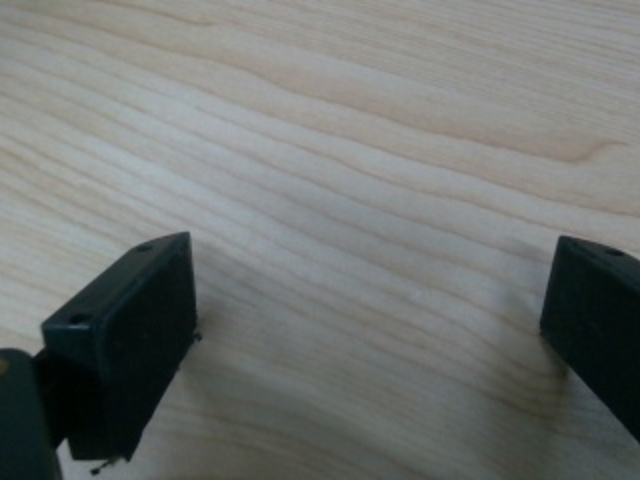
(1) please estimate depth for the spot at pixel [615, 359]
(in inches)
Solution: Approx. 2.8 inches
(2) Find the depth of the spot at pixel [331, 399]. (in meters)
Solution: Approx. 0.096 meters
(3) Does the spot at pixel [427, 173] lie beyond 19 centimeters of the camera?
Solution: No
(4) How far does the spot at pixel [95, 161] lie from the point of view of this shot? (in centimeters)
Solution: Approx. 12.7 centimeters
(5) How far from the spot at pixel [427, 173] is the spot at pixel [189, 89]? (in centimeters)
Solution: Approx. 8.0 centimeters
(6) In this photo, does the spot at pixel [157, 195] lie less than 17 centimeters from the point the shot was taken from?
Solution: Yes
